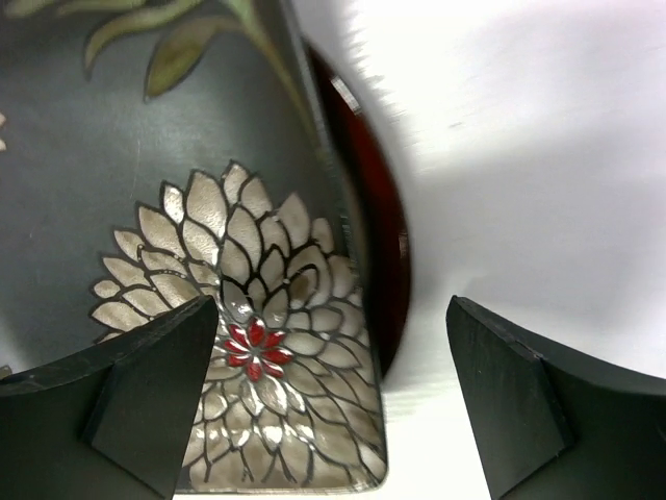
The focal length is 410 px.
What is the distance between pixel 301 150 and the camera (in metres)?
0.12

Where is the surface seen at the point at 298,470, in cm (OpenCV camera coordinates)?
(-1.2, 8.8, 16.1)

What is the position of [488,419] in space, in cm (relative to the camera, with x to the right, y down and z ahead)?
(4.3, 4.6, 10.9)

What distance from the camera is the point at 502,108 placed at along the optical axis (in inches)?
5.04

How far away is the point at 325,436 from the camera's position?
0.513 feet

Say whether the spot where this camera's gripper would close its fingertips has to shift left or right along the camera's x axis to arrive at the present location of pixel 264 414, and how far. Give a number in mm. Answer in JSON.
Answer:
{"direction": "left", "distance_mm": 26}

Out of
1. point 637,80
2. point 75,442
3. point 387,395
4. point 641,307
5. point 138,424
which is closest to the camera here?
point 75,442

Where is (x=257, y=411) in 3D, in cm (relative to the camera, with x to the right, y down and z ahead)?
(-2.9, 6.7, 16.7)

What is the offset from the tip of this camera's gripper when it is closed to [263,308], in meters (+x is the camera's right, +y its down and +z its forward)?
(-0.024, 0.002, 0.003)

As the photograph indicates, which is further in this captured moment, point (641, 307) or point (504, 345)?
point (641, 307)

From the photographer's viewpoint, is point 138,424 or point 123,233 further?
point 123,233

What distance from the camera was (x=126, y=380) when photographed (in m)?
0.09

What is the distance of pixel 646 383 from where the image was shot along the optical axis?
6.9cm

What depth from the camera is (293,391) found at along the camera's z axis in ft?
0.52

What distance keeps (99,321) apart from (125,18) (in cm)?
11.8

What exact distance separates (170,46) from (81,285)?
0.10 meters

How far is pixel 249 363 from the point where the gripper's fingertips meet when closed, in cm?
4.2

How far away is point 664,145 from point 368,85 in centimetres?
9.1

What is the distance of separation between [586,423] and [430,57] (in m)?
0.11

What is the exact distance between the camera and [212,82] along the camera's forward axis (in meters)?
0.12

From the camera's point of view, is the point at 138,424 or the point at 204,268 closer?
the point at 138,424

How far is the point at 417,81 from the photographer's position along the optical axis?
13.1cm

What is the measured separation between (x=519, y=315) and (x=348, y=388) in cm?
6.9

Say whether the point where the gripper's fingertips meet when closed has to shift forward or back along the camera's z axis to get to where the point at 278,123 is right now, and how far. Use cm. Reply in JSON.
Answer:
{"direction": "back", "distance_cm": 2.7}

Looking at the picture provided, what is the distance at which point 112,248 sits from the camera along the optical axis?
0.16 meters

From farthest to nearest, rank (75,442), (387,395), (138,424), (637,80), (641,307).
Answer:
(387,395)
(641,307)
(637,80)
(138,424)
(75,442)

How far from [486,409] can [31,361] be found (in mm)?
193
